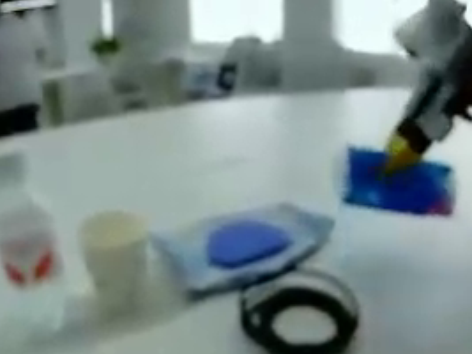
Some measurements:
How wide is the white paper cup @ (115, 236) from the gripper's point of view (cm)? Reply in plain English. Edge to edge, the white paper cup @ (115, 236) spans 6 centimeters.
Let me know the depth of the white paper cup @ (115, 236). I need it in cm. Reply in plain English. Looking through the camera, the white paper cup @ (115, 236) is about 35 centimeters away.
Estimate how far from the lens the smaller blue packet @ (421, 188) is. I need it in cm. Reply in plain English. The distance from the camera to the smaller blue packet @ (421, 188) is 35 centimeters.
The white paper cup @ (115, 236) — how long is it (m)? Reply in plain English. Along its longest axis, the white paper cup @ (115, 236) measures 0.10 meters.
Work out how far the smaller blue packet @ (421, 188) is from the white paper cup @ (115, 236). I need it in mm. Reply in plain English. The distance from the smaller blue packet @ (421, 188) to the white paper cup @ (115, 236) is 321 millimeters.
